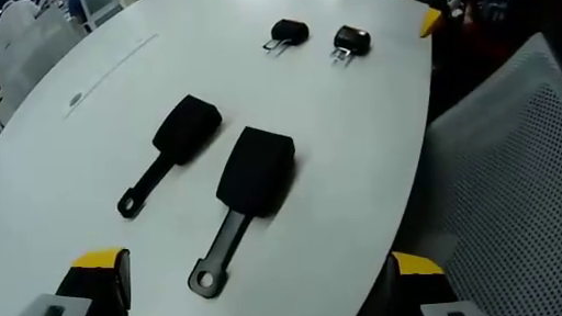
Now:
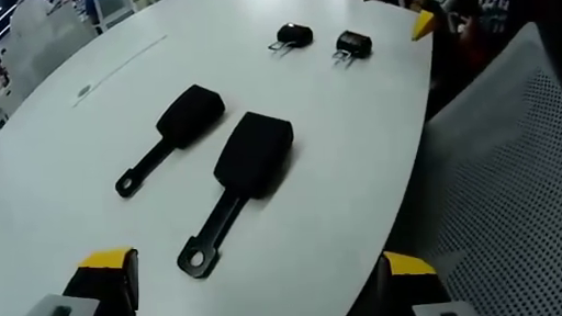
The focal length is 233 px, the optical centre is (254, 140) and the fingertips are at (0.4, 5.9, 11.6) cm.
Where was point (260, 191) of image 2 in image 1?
[264, 209]
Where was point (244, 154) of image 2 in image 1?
[245, 174]
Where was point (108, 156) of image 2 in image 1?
[106, 173]
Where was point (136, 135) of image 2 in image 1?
[133, 146]
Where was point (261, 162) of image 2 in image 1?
[264, 182]
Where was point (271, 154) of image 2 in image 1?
[273, 171]
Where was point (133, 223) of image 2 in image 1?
[139, 244]
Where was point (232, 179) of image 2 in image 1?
[235, 201]
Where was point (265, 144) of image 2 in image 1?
[266, 162]
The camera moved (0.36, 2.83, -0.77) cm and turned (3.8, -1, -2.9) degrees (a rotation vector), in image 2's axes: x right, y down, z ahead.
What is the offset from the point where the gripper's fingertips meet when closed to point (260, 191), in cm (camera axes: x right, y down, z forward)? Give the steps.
Match in image 1: (264, 209)
Lens distortion: small
Without the rotation = (264, 209) rotated by (-3.8, 1, 2.9) degrees = (264, 227)
Shift in y = 227 - 191 = 36 px
Pixels from centre = 227 - 140 = 87 px
Depth = (focal length · move down - pixels from centre · move ahead) / shift = (233 · 2.83 - 87 · (-0.77)) / 36 = (659.39 - (-66.99)) / 36 = 726.38 / 36 = 20.2 cm
Right of the camera = (x - centre x) · depth / focal length = (260 - 254) · 20.2 / 233 = 0.5 cm
Down from the camera = (y - centre y) · depth / focal length = (191 - 140) · 20.2 / 233 = 4.4 cm
From the fingertips = (right, down, depth) - fingertips = (0.5, 4.4, 20.2) - (0.4, 5.9, 11.6) = (0.1, -1.5, 8.6) cm
Between the fingers? no
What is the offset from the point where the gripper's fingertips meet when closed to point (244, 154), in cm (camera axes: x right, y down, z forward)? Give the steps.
Match in image 1: (245, 174)
Lens distortion: small
Without the rotation = (245, 174) rotated by (-3.8, 1, 2.9) degrees = (247, 190)
Shift in y = 190 - 154 = 36 px
Pixels from centre = 190 - 140 = 50 px
Depth = (focal length · move down - pixels from centre · move ahead) / shift = (233 · 2.83 - 50 · (-0.77)) / 36 = (659.39 - (-38.5)) / 36 = 697.89 / 36 = 19.4 cm
Right of the camera = (x - centre x) · depth / focal length = (244 - 254) · 19.4 / 233 = -0.8 cm
Down from the camera = (y - centre y) · depth / focal length = (154 - 140) · 19.4 / 233 = 1.2 cm
From the fingertips = (right, down, depth) - fingertips = (-0.8, 1.2, 19.4) - (0.4, 5.9, 11.6) = (-1.2, -4.7, 7.8) cm
Between the fingers? no
